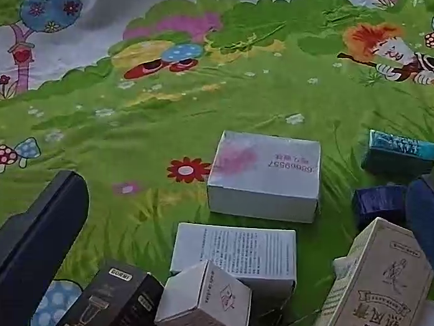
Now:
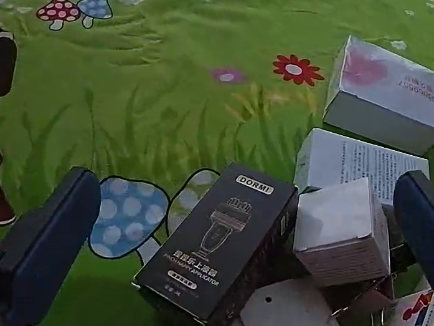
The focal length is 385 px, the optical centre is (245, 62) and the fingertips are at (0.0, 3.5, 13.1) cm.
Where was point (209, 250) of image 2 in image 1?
[84, 323]
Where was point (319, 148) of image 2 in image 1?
[182, 239]
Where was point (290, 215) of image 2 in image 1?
[151, 295]
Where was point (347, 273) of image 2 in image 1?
out of view
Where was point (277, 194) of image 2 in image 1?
[133, 280]
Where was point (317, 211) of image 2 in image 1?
[171, 290]
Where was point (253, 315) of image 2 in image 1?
out of view
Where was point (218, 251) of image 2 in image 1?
[90, 323]
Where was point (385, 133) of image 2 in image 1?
[264, 211]
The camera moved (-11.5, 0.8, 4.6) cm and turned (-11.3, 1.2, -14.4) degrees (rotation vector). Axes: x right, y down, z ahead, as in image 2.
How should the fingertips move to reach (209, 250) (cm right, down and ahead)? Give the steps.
Match in image 1: (84, 323)
Lens distortion: too large to triangulate
Depth by eye: about 15.2 cm
Right of the camera: about -1.6 cm
Down from the camera: about 8.1 cm
Offset = (right, down, depth) - fingertips = (-1.6, 8.1, 15.2) - (0.0, 3.5, 13.1) = (-1.6, 4.6, 2.1) cm
Between the fingers? no
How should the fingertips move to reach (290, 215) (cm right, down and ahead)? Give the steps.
Match in image 1: (151, 295)
Lens distortion: too large to triangulate
Depth by eye: about 18.1 cm
Right of the camera: about 2.3 cm
Down from the camera: about 7.7 cm
Offset = (right, down, depth) - fingertips = (2.3, 7.7, 18.1) - (0.0, 3.5, 13.1) = (2.3, 4.2, 5.0) cm
Between the fingers? no
